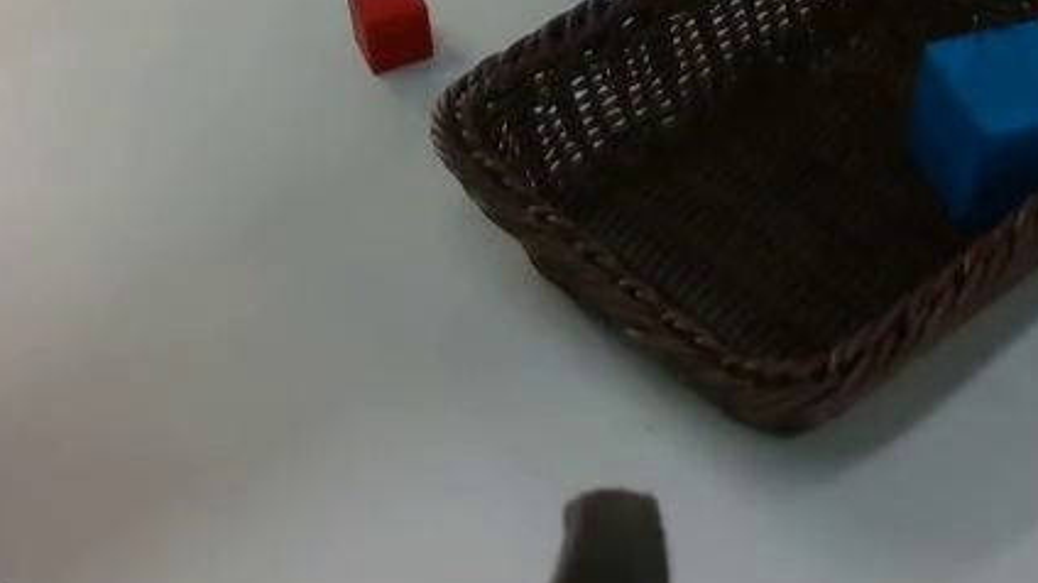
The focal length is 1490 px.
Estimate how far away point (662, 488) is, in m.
0.489
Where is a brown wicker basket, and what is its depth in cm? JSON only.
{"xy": [686, 148], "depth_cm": 59.7}
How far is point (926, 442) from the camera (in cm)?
49.7
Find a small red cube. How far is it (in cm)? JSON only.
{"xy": [392, 35], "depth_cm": 65.3}
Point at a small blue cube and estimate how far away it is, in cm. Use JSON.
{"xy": [1014, 109], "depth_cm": 52.1}
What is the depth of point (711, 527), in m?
0.477
